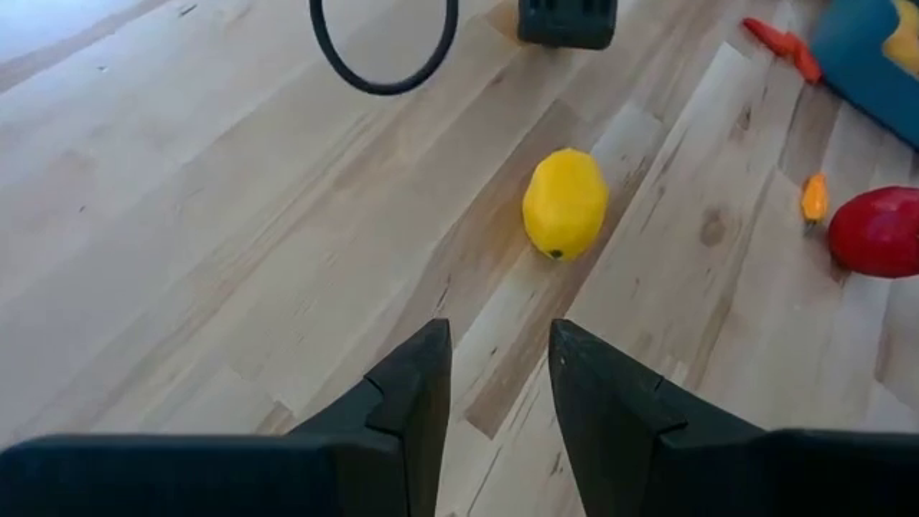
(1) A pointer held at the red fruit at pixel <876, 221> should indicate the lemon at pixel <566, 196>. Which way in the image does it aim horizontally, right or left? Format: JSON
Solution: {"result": "left"}
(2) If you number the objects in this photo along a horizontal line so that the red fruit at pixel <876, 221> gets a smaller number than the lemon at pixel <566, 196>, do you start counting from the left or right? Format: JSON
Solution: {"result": "right"}
